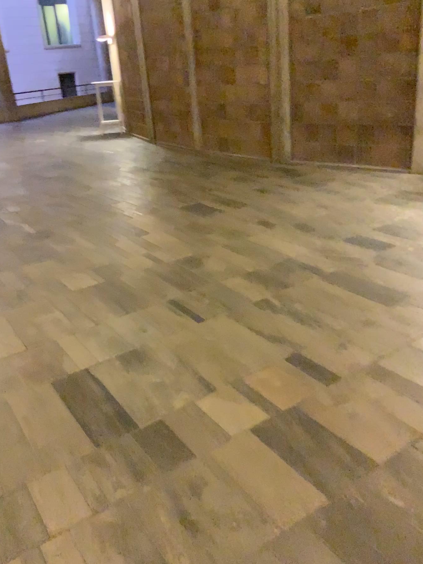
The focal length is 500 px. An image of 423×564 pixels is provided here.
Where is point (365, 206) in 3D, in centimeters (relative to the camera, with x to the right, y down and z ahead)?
(148, -73, 480)

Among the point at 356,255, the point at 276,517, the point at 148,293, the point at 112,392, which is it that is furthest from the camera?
the point at 356,255

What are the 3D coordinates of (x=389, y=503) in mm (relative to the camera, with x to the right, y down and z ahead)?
(591, 737, 1691)

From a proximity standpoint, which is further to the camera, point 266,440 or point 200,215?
point 200,215

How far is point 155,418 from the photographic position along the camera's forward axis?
7.18ft

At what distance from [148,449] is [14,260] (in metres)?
2.71

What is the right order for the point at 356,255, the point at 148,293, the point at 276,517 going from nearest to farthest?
the point at 276,517 → the point at 148,293 → the point at 356,255

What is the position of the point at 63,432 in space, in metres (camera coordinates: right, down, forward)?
(-0.63, 0.64, 2.15)

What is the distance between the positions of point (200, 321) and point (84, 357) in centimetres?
69

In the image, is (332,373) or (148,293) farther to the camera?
(148,293)

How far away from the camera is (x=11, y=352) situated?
9.13ft

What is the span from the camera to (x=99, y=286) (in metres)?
3.55

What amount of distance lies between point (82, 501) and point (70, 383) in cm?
77

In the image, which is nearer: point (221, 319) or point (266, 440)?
point (266, 440)

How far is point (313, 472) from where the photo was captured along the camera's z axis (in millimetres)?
1830

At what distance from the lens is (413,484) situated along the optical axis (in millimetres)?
1758

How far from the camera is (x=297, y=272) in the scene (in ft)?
11.5

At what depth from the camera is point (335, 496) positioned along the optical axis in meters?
1.73

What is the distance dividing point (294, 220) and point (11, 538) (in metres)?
3.50

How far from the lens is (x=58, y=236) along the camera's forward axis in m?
4.65

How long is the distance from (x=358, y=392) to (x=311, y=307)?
2.83 feet

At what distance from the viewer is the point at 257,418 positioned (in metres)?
2.13

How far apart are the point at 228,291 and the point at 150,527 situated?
1.83 meters
